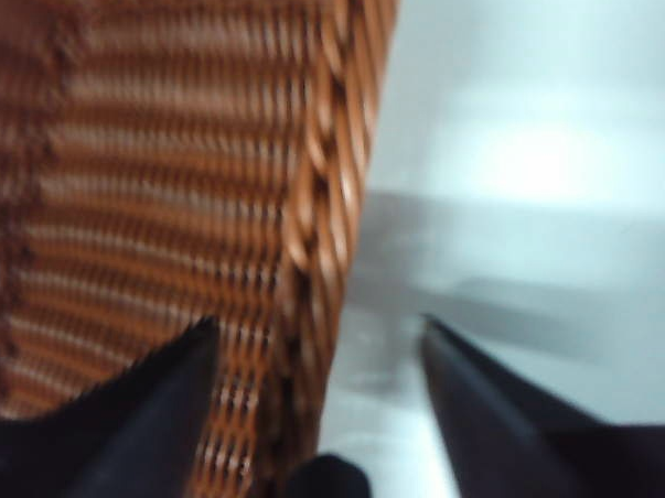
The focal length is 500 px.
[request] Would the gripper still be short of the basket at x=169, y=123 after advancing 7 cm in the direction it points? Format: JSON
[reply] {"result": true}
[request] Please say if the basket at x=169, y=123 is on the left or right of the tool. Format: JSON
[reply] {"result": "left"}
